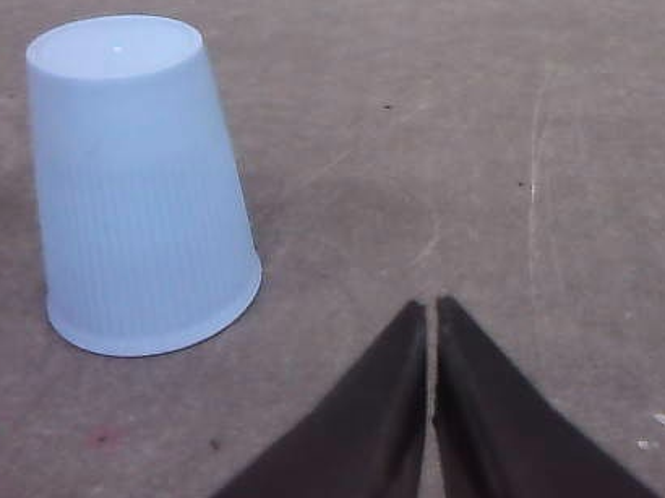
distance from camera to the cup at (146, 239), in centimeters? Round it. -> It's about 26 cm away.
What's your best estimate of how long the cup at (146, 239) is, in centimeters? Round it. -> I'd say 13 cm.
